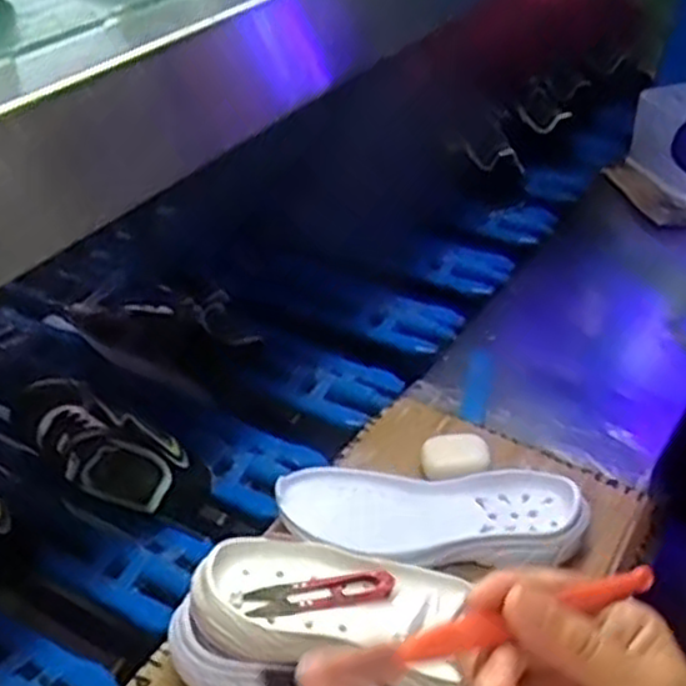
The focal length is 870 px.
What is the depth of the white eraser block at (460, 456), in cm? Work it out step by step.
Edges: (420, 459), (489, 450)
Physical size ≈ 6.1 cm
Size in the image = √((489 − 420)² + (459 − 450)²) = 70 px
Depth = focal length × physical size ÷ size in the image = 870 × 6.1 ÷ 70 = 75.8 cm
